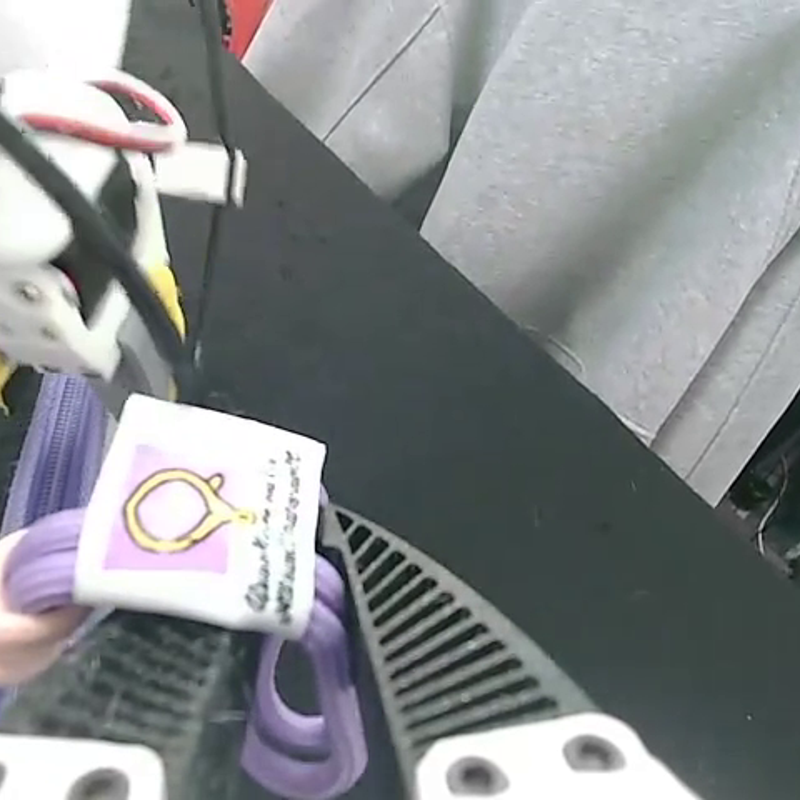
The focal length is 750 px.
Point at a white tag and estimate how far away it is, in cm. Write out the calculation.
Location: (199, 525)
Edge pixels: (188, 617), (222, 413)
Span in pixels = sqrt((222 - 188)^2 + (617 - 413)^2) = 207 px
Actual span ≈ 3.0 cm
Distance from the camera = focal length * actual span / span in pixels = 750 * 3.0 / 207 = 10.9 cm
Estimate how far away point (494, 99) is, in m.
0.681
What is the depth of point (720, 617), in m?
0.407
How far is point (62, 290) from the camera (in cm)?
17.5
